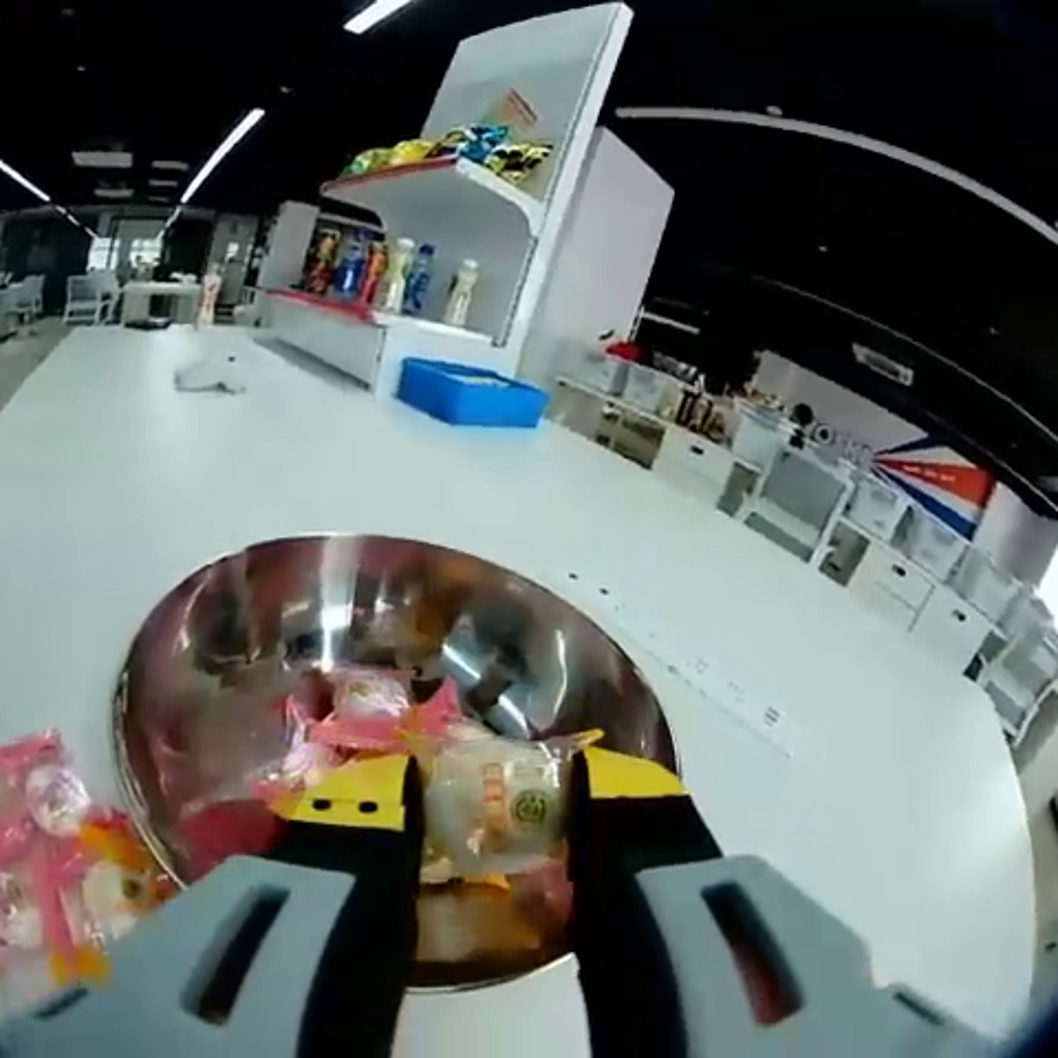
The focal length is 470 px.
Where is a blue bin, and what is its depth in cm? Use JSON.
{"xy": [437, 386], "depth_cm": 84.2}
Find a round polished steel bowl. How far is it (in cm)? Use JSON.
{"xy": [276, 616], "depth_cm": 18.7}
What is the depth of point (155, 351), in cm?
85.6
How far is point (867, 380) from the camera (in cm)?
468.6
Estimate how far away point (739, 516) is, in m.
2.005
